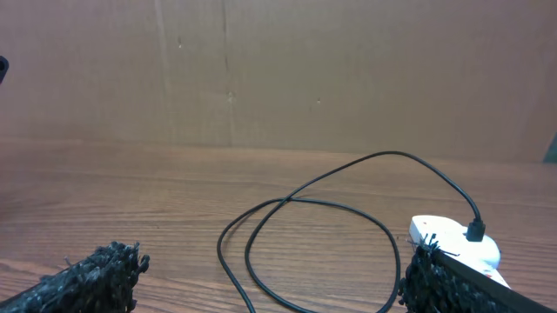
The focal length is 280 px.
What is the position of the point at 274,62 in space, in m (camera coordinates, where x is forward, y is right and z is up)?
(0.576, -0.003, 0.189)

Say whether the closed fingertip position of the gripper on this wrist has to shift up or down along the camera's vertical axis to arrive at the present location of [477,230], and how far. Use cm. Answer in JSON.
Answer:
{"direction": "down", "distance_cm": 4.1}

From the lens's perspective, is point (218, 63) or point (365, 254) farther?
point (218, 63)

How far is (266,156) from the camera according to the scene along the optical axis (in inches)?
24.11

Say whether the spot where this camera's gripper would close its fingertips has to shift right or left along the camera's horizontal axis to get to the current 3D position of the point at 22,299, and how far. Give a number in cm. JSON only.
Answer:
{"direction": "left", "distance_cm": 5.1}

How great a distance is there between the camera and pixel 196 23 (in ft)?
1.852

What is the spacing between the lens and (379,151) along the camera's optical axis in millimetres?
623

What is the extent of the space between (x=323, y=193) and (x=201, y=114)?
13.19 inches

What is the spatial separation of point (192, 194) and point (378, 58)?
0.431 metres

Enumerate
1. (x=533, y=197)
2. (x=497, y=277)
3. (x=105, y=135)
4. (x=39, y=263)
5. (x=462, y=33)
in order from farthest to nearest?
(x=105, y=135) → (x=462, y=33) → (x=533, y=197) → (x=39, y=263) → (x=497, y=277)

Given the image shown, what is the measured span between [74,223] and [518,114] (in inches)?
31.83

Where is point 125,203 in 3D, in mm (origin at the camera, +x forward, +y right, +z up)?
(451, -241, -77)

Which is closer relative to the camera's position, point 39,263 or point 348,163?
point 39,263

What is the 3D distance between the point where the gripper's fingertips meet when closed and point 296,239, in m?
0.291

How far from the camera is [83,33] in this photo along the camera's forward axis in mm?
598

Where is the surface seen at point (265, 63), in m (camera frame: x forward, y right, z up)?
(0.579, -0.022, 0.189)

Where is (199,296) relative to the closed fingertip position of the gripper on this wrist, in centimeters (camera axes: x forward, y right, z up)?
(20.0, -8.0, -11.4)

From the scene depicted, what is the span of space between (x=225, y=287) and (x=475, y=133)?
576 millimetres

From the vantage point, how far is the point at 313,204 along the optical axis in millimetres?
445

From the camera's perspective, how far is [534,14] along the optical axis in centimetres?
49.0

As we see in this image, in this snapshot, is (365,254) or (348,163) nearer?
(365,254)

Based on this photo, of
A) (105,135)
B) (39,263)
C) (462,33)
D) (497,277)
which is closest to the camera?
(497,277)

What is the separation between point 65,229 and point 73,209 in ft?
0.167

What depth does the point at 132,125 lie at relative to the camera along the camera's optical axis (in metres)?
0.670

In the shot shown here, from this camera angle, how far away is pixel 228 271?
0.975 ft

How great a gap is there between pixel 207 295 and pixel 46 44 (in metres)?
0.667

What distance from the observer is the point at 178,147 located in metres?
0.654
